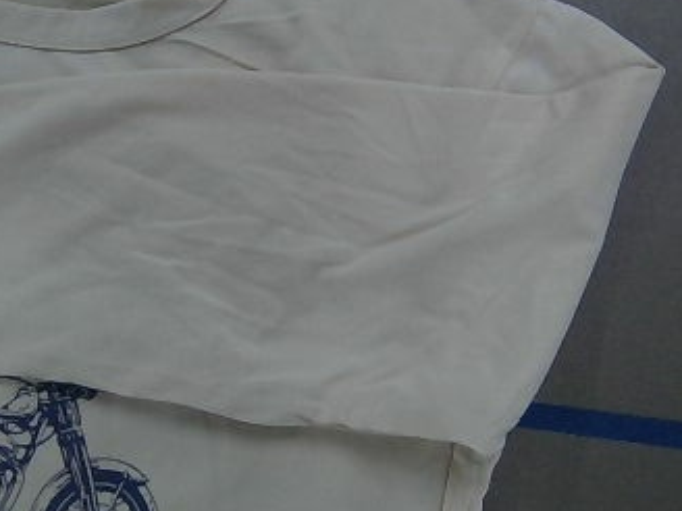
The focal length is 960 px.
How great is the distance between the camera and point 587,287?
373mm

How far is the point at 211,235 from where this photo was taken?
0.37 m

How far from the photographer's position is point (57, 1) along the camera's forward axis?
0.39 metres

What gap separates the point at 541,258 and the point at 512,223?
17mm

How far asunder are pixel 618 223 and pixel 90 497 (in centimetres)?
22.7

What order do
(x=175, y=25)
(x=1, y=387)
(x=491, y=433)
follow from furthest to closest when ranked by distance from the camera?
(x=175, y=25) → (x=1, y=387) → (x=491, y=433)

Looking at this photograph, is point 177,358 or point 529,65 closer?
point 177,358

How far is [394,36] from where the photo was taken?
0.39 m

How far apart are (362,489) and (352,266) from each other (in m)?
0.08

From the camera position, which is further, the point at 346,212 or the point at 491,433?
the point at 346,212

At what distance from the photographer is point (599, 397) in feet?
1.20

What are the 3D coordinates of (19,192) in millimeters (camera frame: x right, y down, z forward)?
(-128, -25, 374)

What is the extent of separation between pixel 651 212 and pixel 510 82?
0.07 meters

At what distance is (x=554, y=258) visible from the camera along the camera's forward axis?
365 mm

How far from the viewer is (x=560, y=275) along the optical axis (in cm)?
36.3

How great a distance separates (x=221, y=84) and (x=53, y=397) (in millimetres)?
140

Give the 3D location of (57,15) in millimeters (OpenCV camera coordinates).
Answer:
(-117, -100, 391)

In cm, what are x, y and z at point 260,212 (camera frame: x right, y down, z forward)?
(-3.1, -1.7, 37.3)

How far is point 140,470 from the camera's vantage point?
1.176ft

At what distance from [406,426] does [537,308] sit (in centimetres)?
6.6

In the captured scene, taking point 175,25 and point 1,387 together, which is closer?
point 1,387

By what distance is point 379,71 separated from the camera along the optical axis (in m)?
0.39

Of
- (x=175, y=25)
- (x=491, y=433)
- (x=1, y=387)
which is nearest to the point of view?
(x=491, y=433)
